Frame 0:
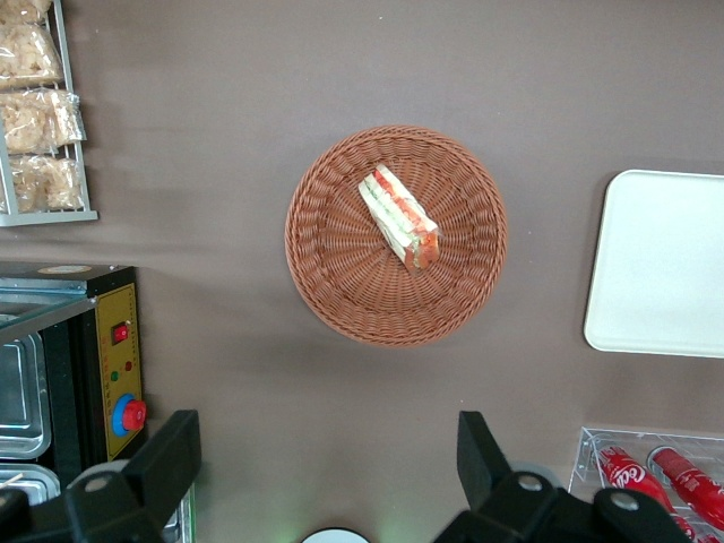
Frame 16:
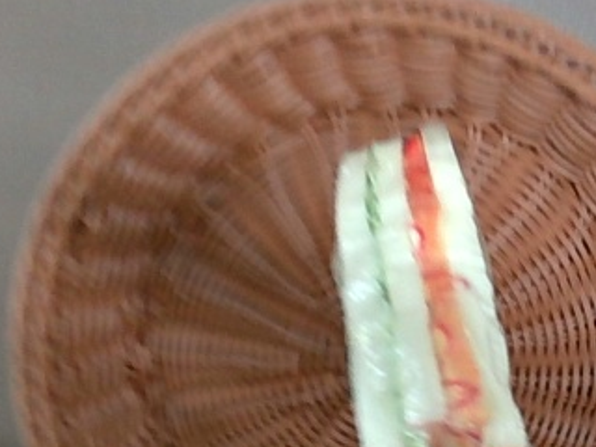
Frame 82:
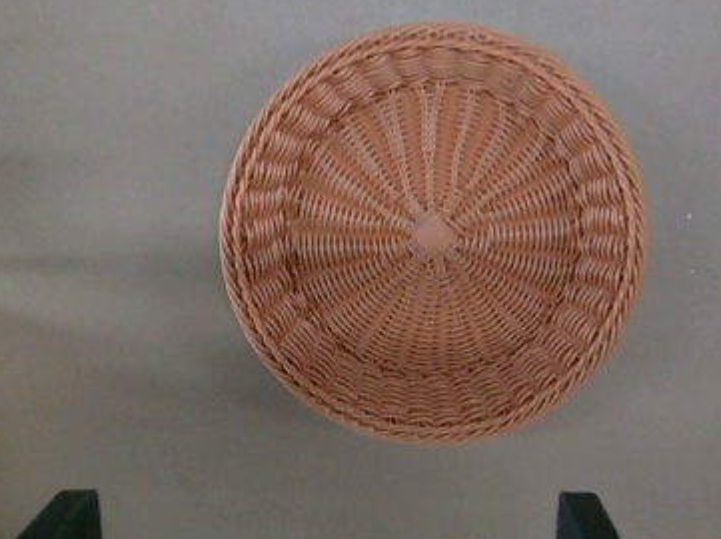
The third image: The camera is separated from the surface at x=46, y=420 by 633 millimeters.
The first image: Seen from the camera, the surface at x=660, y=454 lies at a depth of 681 millimeters.
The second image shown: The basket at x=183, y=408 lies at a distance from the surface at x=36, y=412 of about 61 millimeters.
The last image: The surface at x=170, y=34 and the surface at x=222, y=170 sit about 104 millimeters from each other.
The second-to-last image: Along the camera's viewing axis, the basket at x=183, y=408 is 332 millimeters out.
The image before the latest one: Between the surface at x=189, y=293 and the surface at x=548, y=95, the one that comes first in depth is the surface at x=548, y=95.
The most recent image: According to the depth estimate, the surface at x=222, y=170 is 583 millimeters from the camera.
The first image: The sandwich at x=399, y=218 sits 515 millimeters from the camera.
